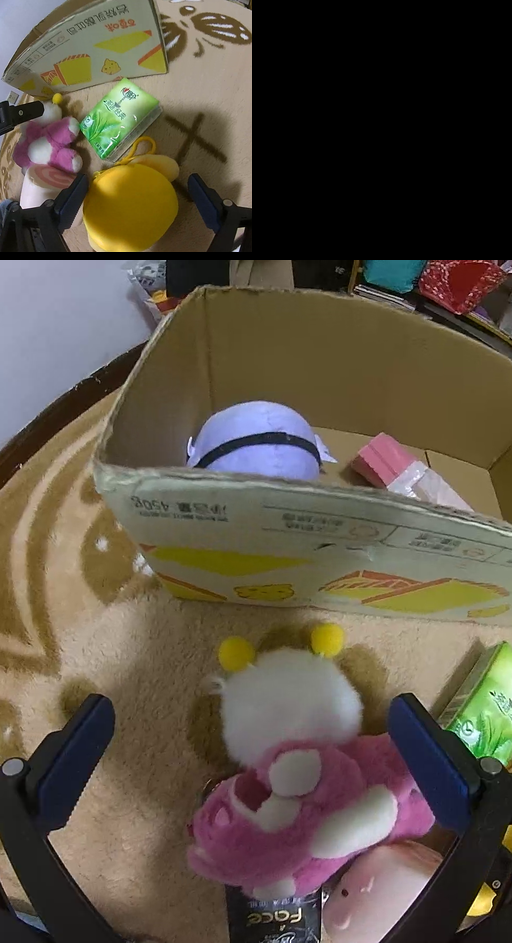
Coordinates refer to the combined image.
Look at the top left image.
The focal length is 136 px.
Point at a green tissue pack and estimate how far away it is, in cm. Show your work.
Position in the image: (119, 117)
Opposite edges: (92, 148), (145, 91)
Span in the image = √((145 − 92)² + (148 − 91)²) = 78 px
Physical span ≈ 7.4 cm
Depth = focal length × physical span / span in the image = 136 × 7.4 / 78 = 12.9 cm
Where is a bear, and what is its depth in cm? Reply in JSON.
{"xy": [48, 141], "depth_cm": 13.6}
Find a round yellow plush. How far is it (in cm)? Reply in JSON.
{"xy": [129, 214], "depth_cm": 9.1}
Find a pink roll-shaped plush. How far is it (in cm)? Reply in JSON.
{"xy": [48, 180], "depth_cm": 10.0}
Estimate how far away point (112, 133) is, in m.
0.123
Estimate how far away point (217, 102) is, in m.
0.132
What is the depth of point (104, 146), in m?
0.123
